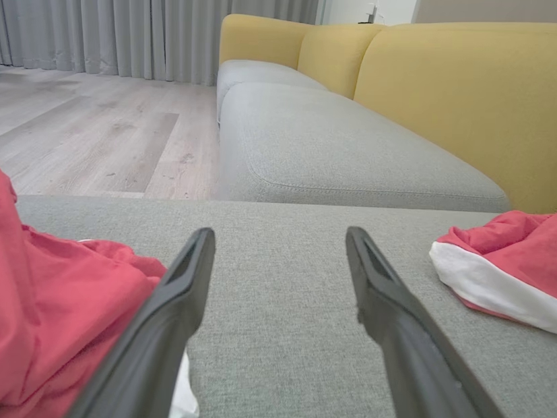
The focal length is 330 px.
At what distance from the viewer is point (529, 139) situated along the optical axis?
0.671 metres

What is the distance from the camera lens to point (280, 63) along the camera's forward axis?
8.569ft

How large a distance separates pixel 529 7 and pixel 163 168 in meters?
1.415

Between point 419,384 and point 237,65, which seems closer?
point 419,384

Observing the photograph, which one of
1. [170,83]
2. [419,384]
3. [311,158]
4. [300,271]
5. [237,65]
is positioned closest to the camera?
[419,384]

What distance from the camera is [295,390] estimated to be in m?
0.173

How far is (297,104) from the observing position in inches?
39.61

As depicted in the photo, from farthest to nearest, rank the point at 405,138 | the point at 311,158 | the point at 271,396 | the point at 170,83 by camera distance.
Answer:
1. the point at 170,83
2. the point at 405,138
3. the point at 311,158
4. the point at 271,396

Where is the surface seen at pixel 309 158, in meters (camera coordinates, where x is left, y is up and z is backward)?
(-0.058, 0.094, -0.612)

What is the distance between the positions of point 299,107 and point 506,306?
0.826 metres

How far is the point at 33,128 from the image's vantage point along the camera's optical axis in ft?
5.247

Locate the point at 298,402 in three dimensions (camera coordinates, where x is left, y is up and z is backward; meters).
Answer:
(-0.010, -0.101, -0.167)

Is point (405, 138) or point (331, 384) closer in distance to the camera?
point (331, 384)

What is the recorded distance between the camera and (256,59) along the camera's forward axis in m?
2.601

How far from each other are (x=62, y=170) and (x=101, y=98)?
1.336 metres

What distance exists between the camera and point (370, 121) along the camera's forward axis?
933mm

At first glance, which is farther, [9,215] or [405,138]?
[405,138]

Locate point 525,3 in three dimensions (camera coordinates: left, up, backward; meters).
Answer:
(-0.806, 0.673, -1.036)

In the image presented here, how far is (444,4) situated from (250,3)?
228.7 centimetres

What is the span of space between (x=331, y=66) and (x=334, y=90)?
0.595 ft

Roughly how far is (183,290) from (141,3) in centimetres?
373.9

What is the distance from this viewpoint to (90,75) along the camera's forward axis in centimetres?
305.1

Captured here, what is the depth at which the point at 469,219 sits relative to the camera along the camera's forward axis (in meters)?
0.410
